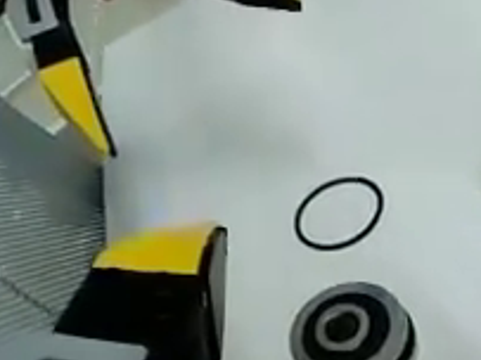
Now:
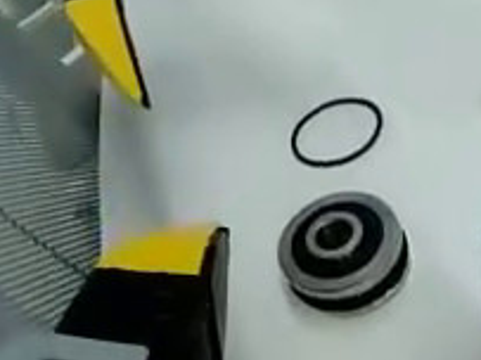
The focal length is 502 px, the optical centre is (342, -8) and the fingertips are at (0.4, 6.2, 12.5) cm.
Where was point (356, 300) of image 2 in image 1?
out of view
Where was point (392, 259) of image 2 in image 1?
[399, 346]
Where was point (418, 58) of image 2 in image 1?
[412, 128]
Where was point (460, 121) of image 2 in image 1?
[458, 194]
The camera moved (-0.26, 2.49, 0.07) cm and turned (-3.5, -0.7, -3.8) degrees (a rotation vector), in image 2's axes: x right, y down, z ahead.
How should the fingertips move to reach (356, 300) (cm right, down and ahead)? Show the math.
Same point in image 1: out of view, so can't triangulate
Depth: about 13.3 cm
Right of the camera: about 0.4 cm
Down from the camera: about 9.5 cm
From the fingertips = (right, down, depth) - fingertips = (0.4, 9.5, 13.3) - (0.4, 6.2, 12.5) = (0.0, 3.3, 0.8) cm
Would the fingertips close on that exact spot? no
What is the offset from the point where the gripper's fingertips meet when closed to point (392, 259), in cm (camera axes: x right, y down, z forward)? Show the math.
Same point in image 1: (399, 346)
Lens distortion: too large to triangulate
Depth: about 13.7 cm
Right of the camera: about 1.5 cm
Down from the camera: about 8.1 cm
From the fingertips = (right, down, depth) - fingertips = (1.5, 8.1, 13.7) - (0.4, 6.2, 12.5) = (1.1, 1.9, 1.2) cm
Would the fingertips close on that exact spot? no
